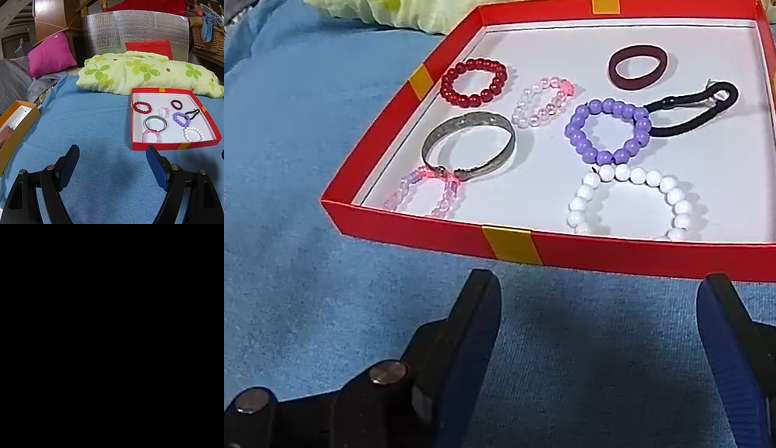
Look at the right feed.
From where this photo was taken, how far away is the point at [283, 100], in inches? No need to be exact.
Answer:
18 inches
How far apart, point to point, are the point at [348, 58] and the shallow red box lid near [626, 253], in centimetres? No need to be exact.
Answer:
41 centimetres
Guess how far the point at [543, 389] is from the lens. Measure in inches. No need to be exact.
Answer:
8 inches
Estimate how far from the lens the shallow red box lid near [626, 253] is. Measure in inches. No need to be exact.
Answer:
8 inches
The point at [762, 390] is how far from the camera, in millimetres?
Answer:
72 millimetres
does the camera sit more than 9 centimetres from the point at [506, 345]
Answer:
yes
